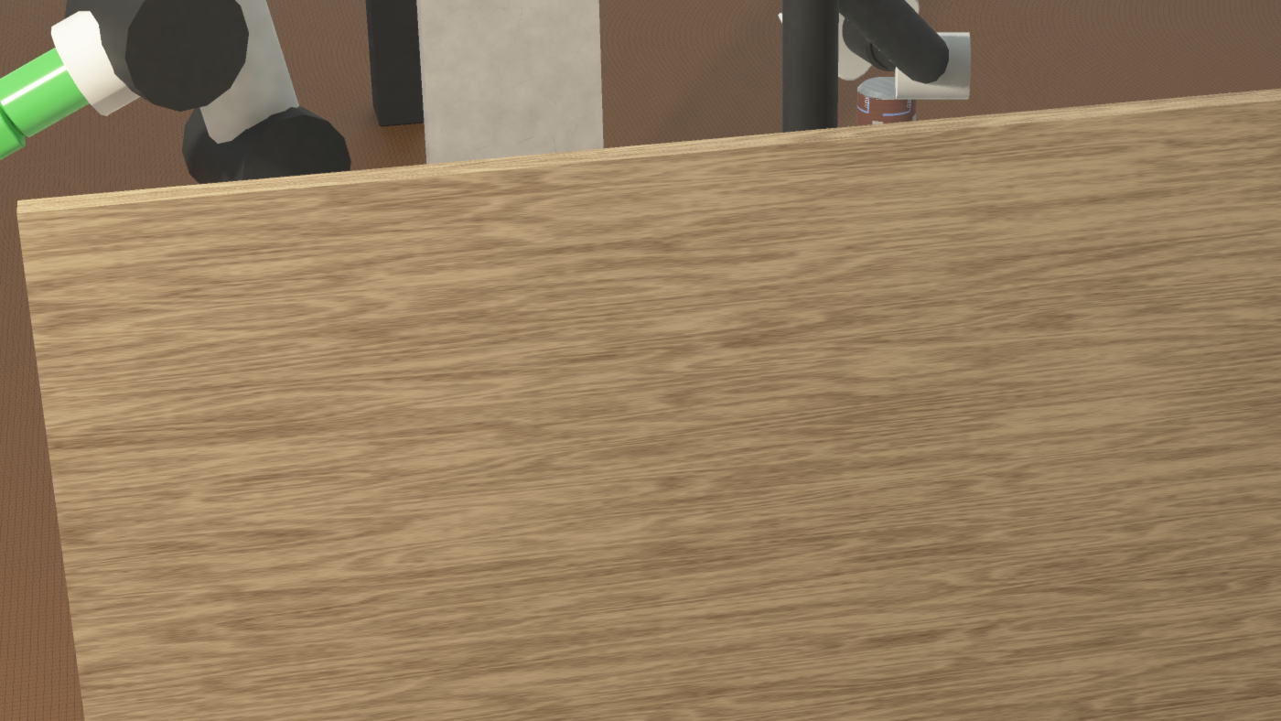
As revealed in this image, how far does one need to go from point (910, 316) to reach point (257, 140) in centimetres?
79.7

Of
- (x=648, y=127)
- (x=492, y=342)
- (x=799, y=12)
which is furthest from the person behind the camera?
(x=648, y=127)

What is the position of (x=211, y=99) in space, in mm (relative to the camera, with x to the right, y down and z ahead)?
(-335, -204, 2012)

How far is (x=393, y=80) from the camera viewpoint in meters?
5.35

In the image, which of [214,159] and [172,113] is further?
[172,113]

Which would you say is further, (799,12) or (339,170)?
(339,170)

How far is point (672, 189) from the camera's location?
1.48m

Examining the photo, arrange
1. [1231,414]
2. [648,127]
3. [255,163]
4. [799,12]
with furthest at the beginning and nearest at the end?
[648,127] > [255,163] > [799,12] > [1231,414]

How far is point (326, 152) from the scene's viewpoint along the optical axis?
7.210 feet

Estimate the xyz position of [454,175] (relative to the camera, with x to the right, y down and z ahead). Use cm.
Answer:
(-10.5, -10.4, 144.7)

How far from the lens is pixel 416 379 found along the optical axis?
4.904 feet

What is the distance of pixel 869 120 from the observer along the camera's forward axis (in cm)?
231.2

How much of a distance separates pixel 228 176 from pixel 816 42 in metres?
0.61

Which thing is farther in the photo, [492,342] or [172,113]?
[172,113]

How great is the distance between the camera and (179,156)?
206.79 inches

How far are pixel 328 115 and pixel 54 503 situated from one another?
1748mm

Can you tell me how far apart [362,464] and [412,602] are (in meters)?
0.10

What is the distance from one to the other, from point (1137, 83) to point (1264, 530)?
3996mm

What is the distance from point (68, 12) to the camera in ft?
6.68

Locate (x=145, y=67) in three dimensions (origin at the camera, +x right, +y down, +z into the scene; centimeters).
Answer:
(-37.9, -22.4, 196.9)

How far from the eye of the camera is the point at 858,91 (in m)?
2.32

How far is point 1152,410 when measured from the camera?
1600 millimetres

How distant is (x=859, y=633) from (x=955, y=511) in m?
0.10
